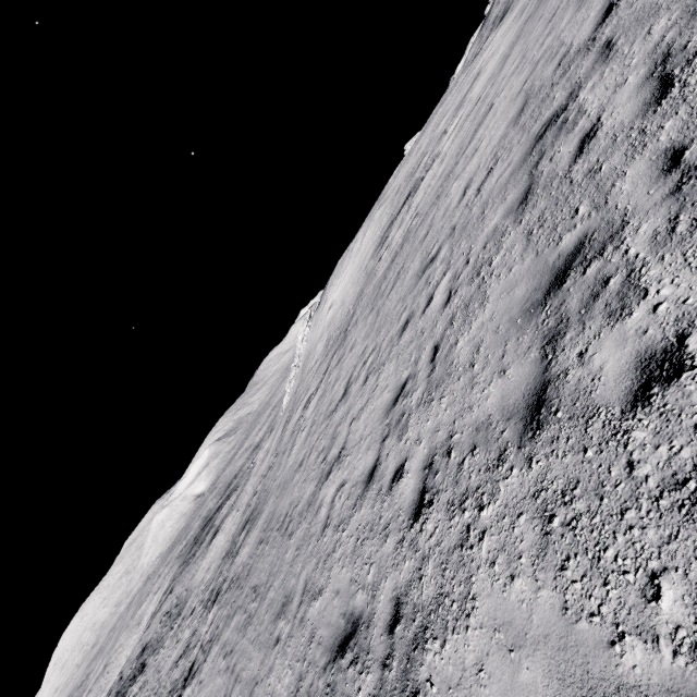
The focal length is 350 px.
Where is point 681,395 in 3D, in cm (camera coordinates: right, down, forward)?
(232, 33, 243)

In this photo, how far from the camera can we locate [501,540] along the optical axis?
10.9 feet

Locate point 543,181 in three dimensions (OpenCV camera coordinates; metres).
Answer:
(3.19, -2.73, 5.69)

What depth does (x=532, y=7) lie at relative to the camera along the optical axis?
14867 mm

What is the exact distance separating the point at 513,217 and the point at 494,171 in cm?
282

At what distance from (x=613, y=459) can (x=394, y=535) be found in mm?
3420

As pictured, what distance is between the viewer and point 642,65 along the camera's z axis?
4.59m

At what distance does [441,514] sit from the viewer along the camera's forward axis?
435 cm

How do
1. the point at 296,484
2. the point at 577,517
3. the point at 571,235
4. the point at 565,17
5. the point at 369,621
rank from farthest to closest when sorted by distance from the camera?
the point at 296,484 → the point at 565,17 → the point at 369,621 → the point at 571,235 → the point at 577,517

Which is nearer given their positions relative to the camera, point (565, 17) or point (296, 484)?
point (565, 17)

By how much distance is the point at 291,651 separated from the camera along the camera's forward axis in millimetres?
6789

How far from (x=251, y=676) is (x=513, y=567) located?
28.8 ft

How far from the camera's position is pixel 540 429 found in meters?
3.47

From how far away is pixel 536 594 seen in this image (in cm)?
278

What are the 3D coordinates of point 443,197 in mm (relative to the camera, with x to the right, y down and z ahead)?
(3249, -5143, 11883)

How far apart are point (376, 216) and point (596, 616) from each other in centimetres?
2593

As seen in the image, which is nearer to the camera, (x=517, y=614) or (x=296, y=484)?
(x=517, y=614)

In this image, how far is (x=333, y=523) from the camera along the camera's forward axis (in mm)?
7734

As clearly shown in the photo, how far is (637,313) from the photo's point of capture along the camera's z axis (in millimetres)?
3031

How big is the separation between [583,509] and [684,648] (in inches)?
36.1

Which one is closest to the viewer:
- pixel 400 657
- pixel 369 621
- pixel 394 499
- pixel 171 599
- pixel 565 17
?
pixel 400 657

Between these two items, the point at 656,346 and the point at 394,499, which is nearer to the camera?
the point at 656,346

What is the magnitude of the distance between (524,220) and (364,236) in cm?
2146
